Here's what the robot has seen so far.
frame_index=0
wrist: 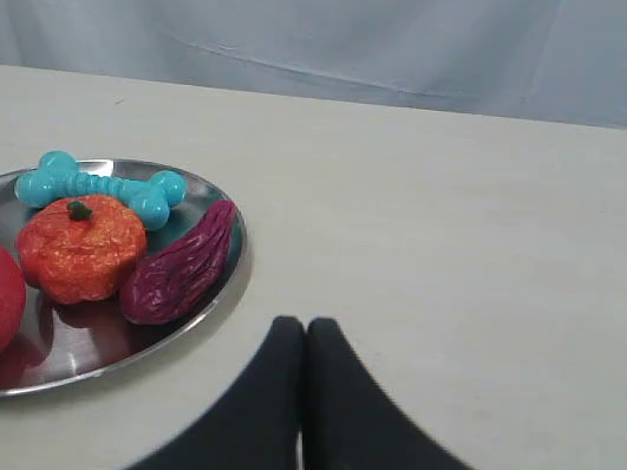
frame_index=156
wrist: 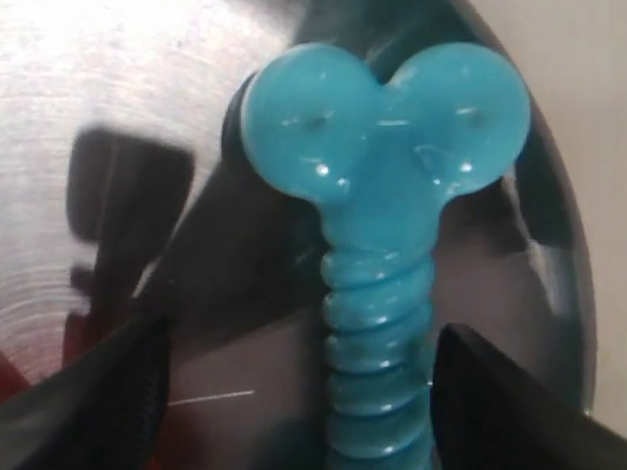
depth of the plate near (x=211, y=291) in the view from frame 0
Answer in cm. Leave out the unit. 39.4
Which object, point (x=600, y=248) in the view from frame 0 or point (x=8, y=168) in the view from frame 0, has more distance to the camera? point (x=8, y=168) in the view from frame 0
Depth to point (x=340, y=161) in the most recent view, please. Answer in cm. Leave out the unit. 11.7
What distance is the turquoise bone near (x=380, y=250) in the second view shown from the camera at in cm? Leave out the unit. 12.3
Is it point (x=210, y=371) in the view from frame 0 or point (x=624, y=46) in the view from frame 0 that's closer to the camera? point (x=210, y=371) in the view from frame 0
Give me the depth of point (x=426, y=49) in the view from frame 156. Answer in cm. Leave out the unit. 12.9
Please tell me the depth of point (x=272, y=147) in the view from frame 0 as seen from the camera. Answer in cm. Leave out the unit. 59.1
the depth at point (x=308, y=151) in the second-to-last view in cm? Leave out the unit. 58.3
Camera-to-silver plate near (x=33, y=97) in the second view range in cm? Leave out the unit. 12.1
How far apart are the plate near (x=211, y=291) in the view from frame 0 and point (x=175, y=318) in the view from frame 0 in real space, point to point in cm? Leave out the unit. 3.3
